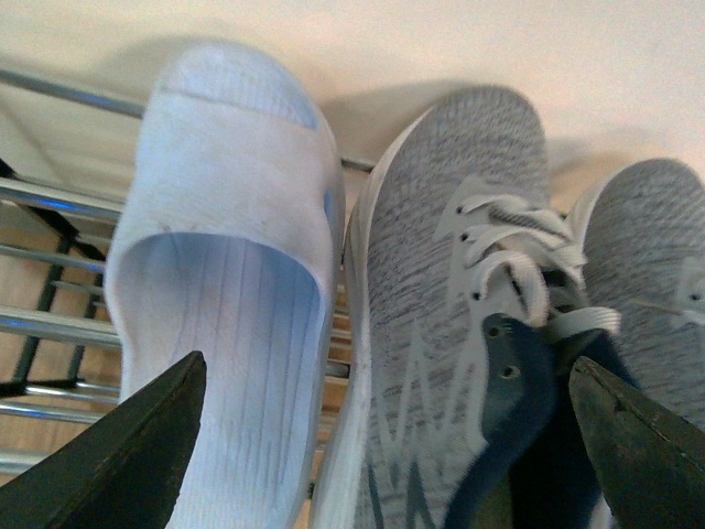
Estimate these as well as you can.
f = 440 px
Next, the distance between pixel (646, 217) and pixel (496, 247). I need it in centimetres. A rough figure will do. 13 centimetres
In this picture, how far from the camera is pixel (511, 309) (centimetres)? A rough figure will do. 14 centimetres
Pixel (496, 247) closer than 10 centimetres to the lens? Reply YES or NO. NO
